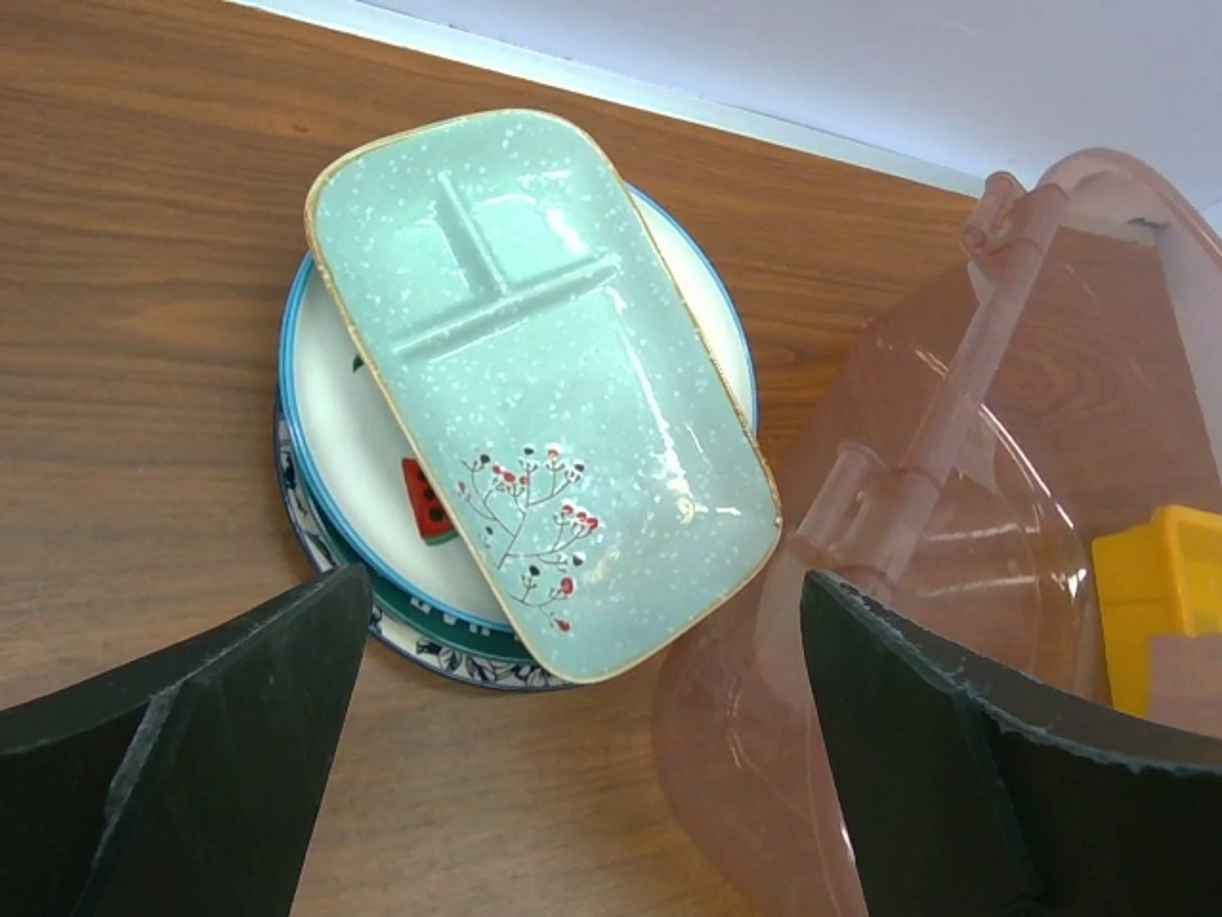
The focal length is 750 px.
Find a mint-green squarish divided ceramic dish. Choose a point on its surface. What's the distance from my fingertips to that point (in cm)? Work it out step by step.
Where the fingertips would meet: at (582, 587), depth ≈ 14.8 cm
Mint-green squarish divided ceramic dish: at (527, 339), depth ≈ 30.1 cm
Ahead = object depth - fingertip depth = 30.1 - 14.8 = 15.3 cm
Right of the fingertips ≈ -3.0 cm
Down from the fingertips ≈ -7.5 cm
Total distance = √(ahead² + right² + down²) = √(15.3² + (-3.0)² + (-7.5)²) = 17.3 cm
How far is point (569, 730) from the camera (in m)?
0.330
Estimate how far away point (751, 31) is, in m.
0.439
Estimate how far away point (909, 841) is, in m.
0.094
